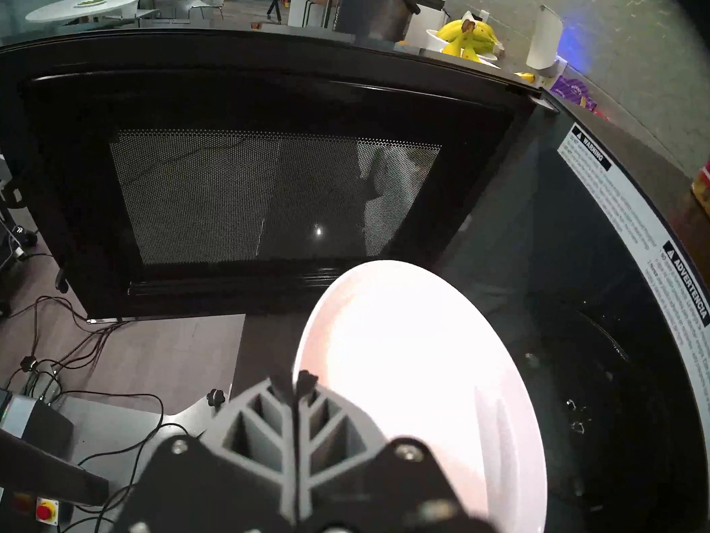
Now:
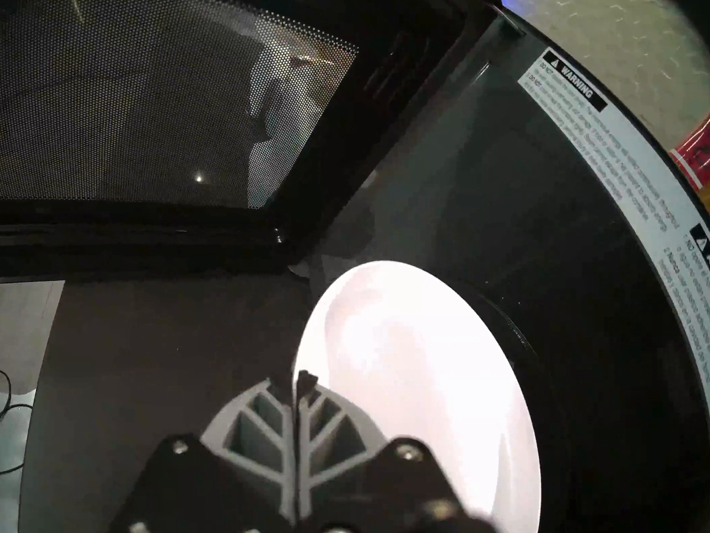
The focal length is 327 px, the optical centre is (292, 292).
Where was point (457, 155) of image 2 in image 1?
[530, 200]
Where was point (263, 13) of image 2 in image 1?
[378, 141]
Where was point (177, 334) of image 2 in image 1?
hidden
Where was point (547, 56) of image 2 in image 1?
[574, 130]
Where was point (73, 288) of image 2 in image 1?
[251, 319]
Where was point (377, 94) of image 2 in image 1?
[459, 170]
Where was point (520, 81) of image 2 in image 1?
[559, 151]
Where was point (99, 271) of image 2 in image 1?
[269, 307]
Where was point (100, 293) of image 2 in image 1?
[269, 322]
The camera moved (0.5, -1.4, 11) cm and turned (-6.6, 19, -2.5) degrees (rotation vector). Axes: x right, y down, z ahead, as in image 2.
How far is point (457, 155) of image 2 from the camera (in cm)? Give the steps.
Same point in image 1: (530, 200)
Lens distortion: too large to triangulate
Estimated depth ≈ 25.2 cm
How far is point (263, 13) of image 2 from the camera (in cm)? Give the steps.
Same point in image 1: (378, 141)
Lens distortion: too large to triangulate
Estimated depth ≈ 14.6 cm
